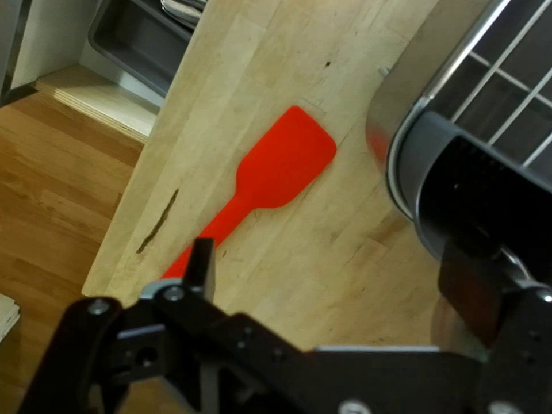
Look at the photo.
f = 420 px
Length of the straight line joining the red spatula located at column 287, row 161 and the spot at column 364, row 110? Just about 7.0 centimeters.
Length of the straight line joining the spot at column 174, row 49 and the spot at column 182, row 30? Just about 4.1 centimeters.
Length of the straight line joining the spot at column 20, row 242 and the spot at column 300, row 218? Just about 146.6 centimeters.
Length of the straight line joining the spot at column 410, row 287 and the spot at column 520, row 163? Just about 15.5 centimeters.
